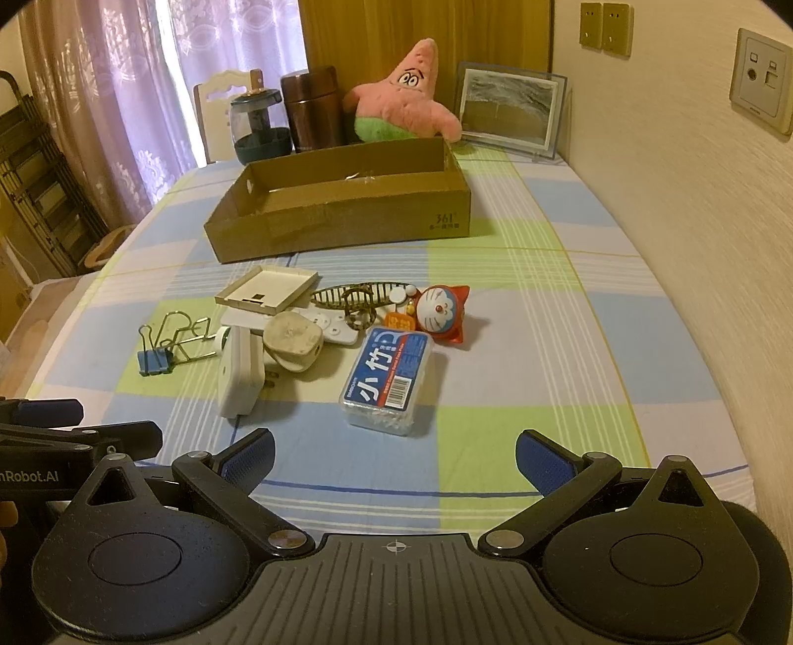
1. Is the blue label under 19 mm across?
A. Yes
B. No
B.
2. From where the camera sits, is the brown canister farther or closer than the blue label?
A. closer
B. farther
B.
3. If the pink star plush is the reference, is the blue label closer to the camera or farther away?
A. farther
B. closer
B.
